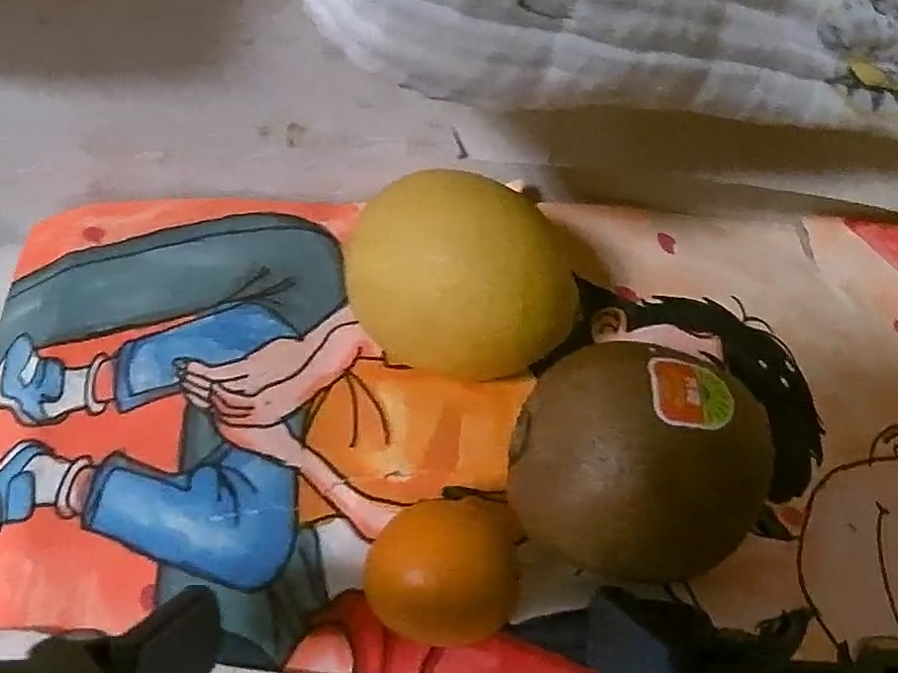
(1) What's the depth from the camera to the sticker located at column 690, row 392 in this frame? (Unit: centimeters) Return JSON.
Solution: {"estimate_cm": 15.1}
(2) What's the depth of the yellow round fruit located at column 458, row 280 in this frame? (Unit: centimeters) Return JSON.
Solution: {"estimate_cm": 17.5}
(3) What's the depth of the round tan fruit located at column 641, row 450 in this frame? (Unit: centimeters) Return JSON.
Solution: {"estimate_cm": 14.8}
